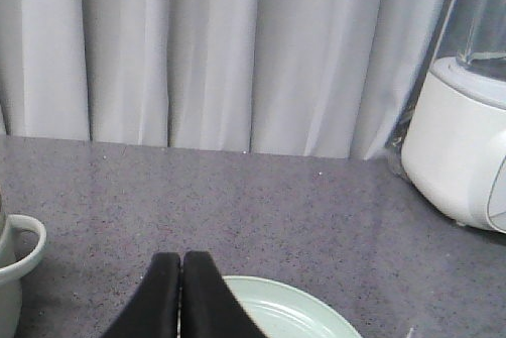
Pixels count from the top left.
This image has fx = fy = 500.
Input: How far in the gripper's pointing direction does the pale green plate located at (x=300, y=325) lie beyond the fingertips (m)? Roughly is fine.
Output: The pale green plate located at (x=300, y=325): 0.27 m.
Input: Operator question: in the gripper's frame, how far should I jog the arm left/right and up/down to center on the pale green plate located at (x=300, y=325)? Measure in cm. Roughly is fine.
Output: Go 10 cm to the right and 22 cm down.
